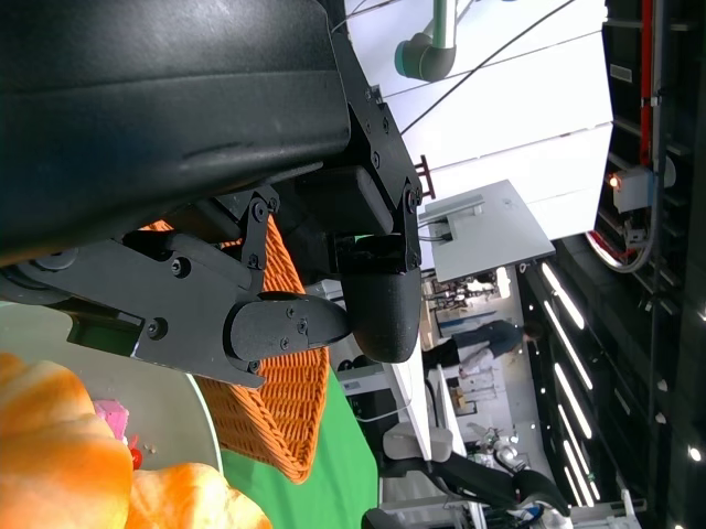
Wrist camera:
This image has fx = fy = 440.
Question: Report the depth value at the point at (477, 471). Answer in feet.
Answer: 5.9 ft.

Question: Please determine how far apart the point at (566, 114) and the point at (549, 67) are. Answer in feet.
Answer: 0.7 ft.

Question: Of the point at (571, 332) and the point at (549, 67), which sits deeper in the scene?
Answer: The point at (571, 332).

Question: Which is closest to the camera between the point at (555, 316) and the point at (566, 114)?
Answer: The point at (566, 114).

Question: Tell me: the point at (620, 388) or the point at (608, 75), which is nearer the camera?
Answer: The point at (608, 75).

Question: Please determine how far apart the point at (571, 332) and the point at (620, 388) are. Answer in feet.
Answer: 2.9 ft.

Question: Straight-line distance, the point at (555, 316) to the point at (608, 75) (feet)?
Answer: 8.2 ft.

